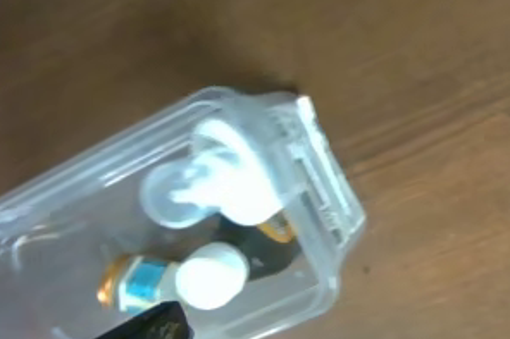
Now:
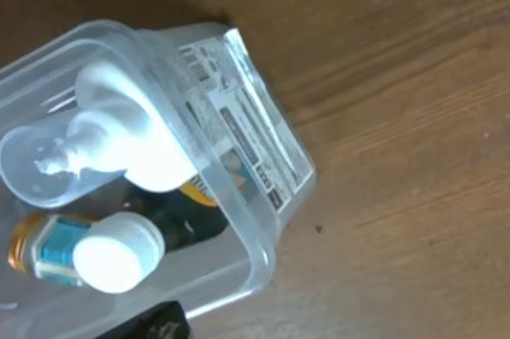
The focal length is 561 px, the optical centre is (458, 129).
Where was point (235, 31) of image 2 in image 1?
[305, 98]
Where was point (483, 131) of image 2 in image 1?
out of view
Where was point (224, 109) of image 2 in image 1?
[299, 159]
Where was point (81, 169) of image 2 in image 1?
[201, 199]
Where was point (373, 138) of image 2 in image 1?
[416, 189]
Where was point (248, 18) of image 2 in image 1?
[316, 88]
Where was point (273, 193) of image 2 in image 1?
[335, 231]
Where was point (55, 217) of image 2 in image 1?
[140, 258]
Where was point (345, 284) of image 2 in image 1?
[388, 322]
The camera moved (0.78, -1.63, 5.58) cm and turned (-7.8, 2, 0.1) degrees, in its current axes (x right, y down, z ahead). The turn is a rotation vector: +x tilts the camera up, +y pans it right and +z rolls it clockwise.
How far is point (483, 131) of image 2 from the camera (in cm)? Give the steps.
Match in image 1: out of view, so can't triangulate
Depth ≈ 31.9 cm
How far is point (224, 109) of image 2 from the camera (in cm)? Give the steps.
Match in image 1: (299, 159)
Lens distortion: small
Corrected for the turn = (299, 159) rotated by (7.8, -2, -0.1) degrees = (277, 83)
Parallax in x = 277 - 224 = 53 px
Pixels from centre = 277 - 458 = -181 px
Depth = (focal length · move right - pixels from centre · move ahead) / parallax = (561 · 0.78 - (-181) · 5.58) / 53 = (437.58 - (-1009.98)) / 53 = 1447.56 / 53 = 27.3 cm
